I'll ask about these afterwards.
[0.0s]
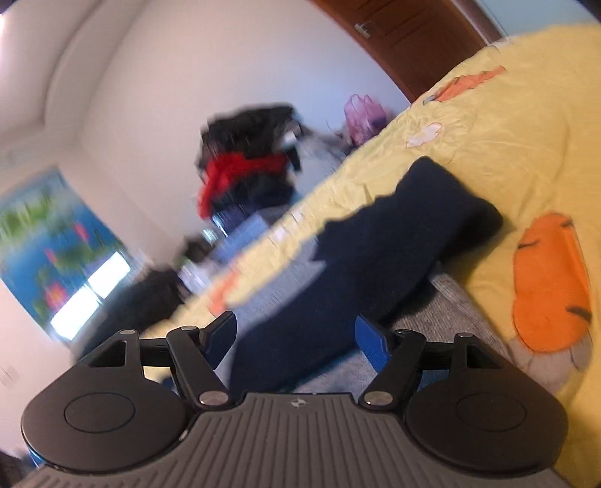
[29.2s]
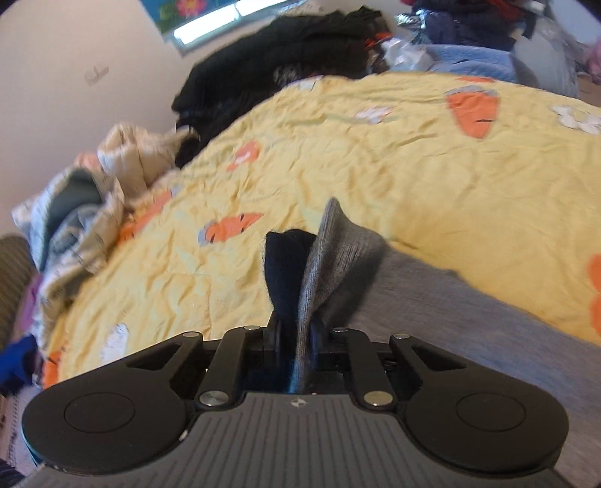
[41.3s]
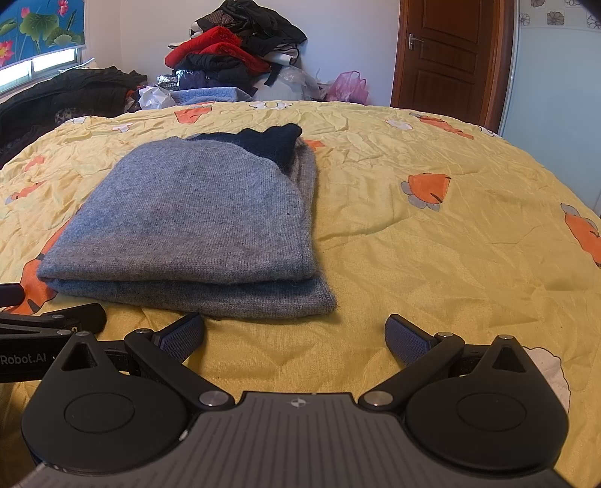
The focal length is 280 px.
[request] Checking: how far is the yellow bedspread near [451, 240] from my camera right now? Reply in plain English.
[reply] The yellow bedspread near [451, 240] sits about 20.7 cm away.
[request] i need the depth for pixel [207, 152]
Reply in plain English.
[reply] Maybe 23.1 cm.
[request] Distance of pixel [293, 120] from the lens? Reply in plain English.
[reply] The camera is 49.1 cm from pixel [293, 120].
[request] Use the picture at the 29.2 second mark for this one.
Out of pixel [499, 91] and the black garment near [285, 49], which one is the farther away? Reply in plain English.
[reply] I think the black garment near [285, 49].
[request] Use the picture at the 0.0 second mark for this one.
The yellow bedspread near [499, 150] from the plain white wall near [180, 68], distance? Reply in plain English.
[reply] ~259.9 cm
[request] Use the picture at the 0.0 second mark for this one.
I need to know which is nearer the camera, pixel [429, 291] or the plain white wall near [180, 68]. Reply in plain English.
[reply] Pixel [429, 291] is in front.
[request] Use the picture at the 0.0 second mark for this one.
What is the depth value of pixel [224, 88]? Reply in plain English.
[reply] Estimated at 199.1 cm.
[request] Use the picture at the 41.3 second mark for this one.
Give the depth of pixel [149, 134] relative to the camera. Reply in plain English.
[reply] Depth: 44.8 cm.
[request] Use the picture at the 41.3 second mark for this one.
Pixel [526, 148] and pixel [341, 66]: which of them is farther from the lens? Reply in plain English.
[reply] Farther: pixel [341, 66]
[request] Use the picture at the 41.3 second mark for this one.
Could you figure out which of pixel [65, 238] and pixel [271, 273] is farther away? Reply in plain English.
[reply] Pixel [65, 238], by depth.
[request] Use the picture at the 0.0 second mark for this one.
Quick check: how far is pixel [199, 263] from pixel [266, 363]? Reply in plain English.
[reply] They're about 76.3 cm apart.
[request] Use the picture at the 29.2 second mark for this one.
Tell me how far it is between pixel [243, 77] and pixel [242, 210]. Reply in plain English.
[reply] roughly 56.7 cm
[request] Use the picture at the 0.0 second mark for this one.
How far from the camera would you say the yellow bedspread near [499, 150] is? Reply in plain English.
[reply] It's 18.3 cm away.
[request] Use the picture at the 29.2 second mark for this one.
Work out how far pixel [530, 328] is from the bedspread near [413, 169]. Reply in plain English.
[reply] Somewhere around 21.6 cm.
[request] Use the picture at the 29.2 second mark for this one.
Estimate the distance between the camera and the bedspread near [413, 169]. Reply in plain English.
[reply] About 29.3 cm.
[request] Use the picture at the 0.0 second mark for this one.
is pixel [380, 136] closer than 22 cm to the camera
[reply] No
